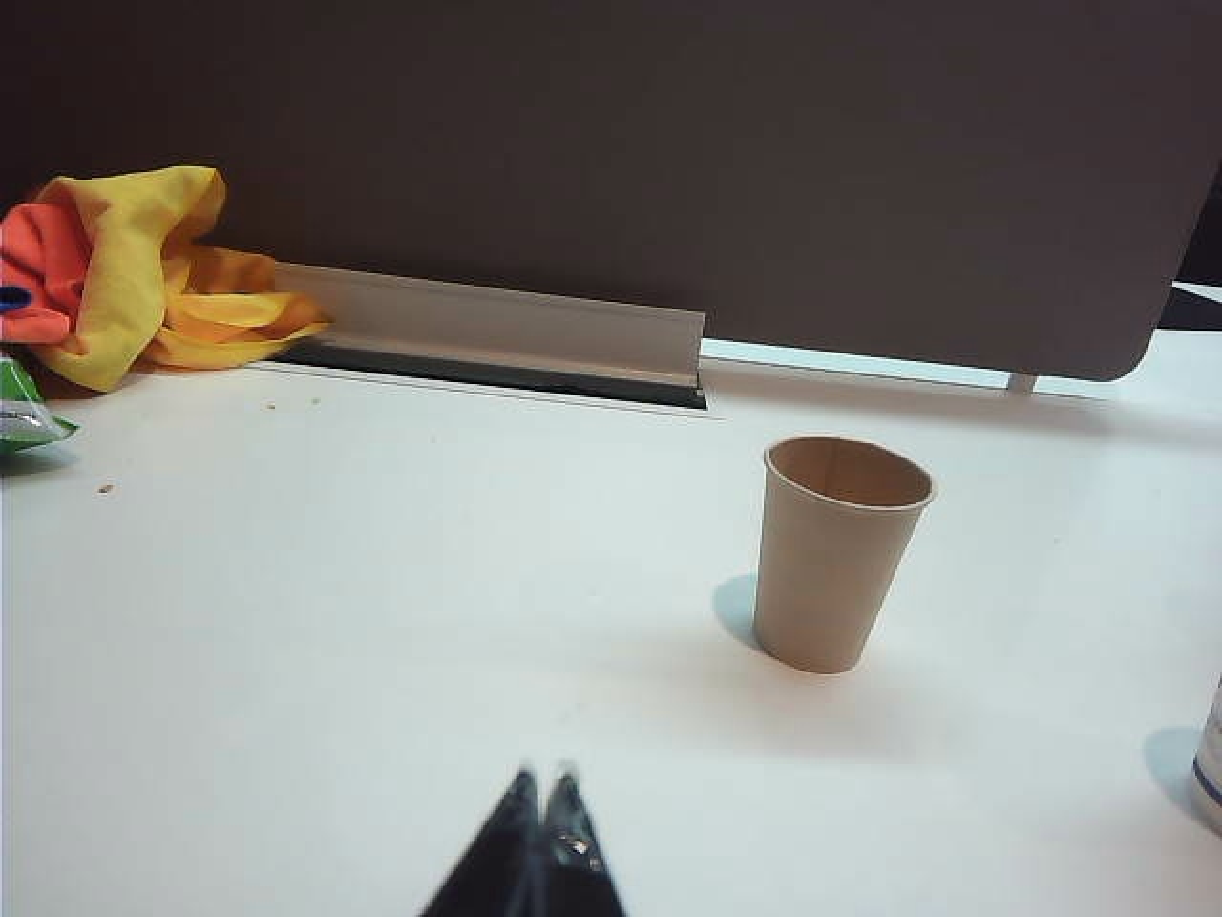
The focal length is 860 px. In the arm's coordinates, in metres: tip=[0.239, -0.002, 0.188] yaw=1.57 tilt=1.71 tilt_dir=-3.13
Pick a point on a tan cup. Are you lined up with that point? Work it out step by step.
Tan cup: at (839, 551)
Spot straight below the gripper: below the picture
Gap right in the picture ≈ 0.103 m
Gap up in the picture ≈ 0.251 m
Picture right, in the arm's axes = (cos(yaw), sin(yaw)) = (cos(1.57), sin(1.57)) = (0.001, 1.000)
Picture up, in the arm's axes = (-sin(yaw), cos(yaw)) = (-1.000, 0.001)
Move = gap right × picture right + gap up × picture up = 0.103 × (0.001, 1.000) + 0.251 × (-1.000, 0.001) = (-0.251, 0.103) m
Goal = tip + move = (0.239, -0.002) + (-0.251, 0.103) = (-0.012, 0.101) m
Distance to move = √((-0.251)² + 0.103²) = 0.271 m
Lined up (within 0.02 m)? 0.271 ≥ 0.02, so no
